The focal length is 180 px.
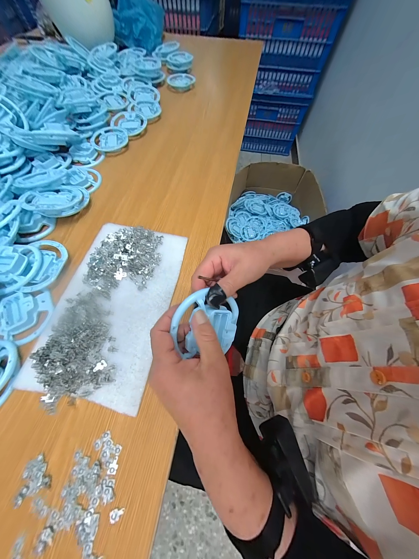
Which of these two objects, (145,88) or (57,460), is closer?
(57,460)

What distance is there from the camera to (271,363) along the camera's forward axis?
0.294 meters

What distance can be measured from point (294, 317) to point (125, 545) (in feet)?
1.154

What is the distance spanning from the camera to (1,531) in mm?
202

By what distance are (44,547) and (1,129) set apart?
0.774 m

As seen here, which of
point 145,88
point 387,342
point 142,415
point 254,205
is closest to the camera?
point 387,342

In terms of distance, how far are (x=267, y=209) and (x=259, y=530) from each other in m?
1.193

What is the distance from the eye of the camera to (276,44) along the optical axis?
110.7cm

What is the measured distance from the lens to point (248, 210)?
3.514 ft

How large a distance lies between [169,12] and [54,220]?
1.798 m

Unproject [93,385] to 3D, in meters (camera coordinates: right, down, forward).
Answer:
(-0.166, 0.152, 0.255)

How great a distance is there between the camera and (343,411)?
184 mm

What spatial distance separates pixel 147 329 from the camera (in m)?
0.291

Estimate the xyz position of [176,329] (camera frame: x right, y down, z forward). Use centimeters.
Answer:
(-3.8, 5.7, 20.5)

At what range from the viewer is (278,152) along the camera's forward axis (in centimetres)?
178.3

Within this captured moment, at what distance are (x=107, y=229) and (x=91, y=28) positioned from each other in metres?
1.000

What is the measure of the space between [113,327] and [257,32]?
1.808 metres

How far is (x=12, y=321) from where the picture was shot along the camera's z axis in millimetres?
288

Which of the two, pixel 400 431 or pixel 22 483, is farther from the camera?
pixel 22 483

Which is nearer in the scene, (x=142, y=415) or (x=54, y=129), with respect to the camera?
(x=142, y=415)

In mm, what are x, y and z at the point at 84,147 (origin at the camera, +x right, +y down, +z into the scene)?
(-348, -366, 498)

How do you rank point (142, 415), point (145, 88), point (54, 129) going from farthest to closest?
1. point (145, 88)
2. point (54, 129)
3. point (142, 415)

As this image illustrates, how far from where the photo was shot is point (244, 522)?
5.89 inches
